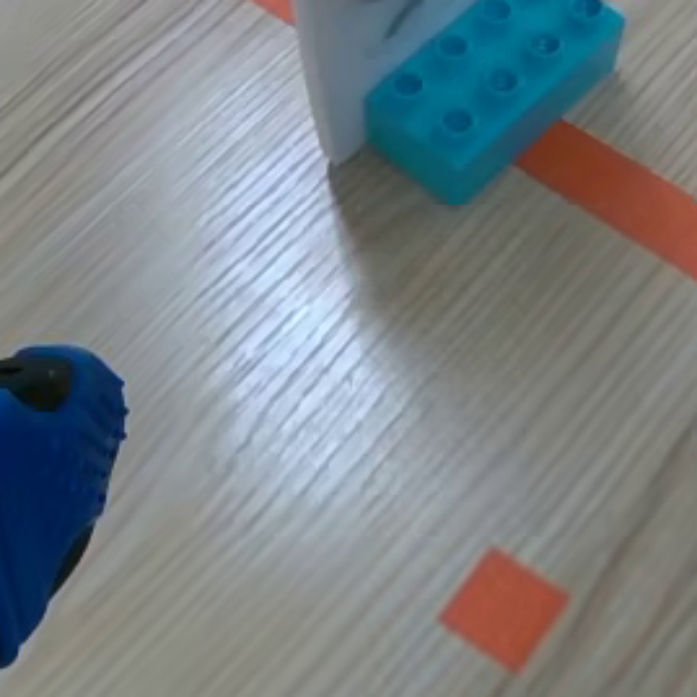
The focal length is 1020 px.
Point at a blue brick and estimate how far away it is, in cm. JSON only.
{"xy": [519, 58], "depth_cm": 24.8}
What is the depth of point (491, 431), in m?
0.229
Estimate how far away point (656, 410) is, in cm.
22.8
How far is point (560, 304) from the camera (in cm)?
24.1
